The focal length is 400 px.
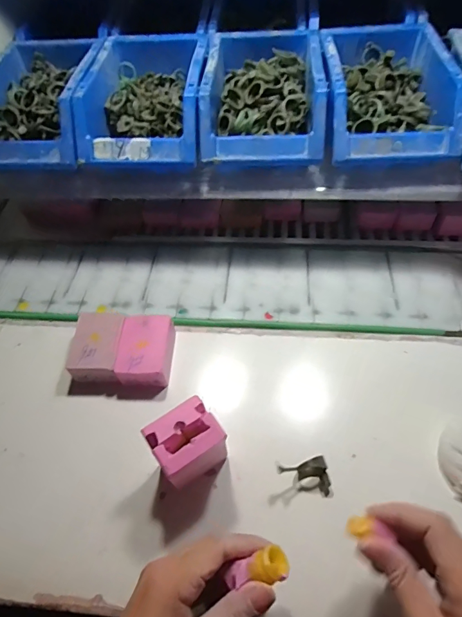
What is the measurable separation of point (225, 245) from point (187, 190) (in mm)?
108

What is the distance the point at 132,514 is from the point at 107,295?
0.793 ft

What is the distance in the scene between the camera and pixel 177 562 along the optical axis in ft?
0.847

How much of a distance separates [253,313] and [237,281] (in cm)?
5.3

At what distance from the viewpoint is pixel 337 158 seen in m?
0.396

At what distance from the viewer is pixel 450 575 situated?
0.748ft

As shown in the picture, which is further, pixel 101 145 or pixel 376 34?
pixel 376 34

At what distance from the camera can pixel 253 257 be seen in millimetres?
507

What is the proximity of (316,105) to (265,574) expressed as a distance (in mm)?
389

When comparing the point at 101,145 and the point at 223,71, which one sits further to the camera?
the point at 223,71

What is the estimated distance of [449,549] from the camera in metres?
0.234

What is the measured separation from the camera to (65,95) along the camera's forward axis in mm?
409

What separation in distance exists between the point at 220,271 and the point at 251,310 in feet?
0.236

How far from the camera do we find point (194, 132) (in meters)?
0.399

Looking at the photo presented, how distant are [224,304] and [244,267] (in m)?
0.064

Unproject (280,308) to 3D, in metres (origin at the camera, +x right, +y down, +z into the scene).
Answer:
(0.056, 0.000, 0.456)

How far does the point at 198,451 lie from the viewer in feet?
0.988

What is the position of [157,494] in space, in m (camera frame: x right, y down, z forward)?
(-0.064, 0.162, 0.352)

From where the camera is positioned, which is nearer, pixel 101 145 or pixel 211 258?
pixel 101 145

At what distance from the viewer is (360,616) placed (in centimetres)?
29.7

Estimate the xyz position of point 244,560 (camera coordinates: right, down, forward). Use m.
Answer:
(0.009, 0.165, 0.265)
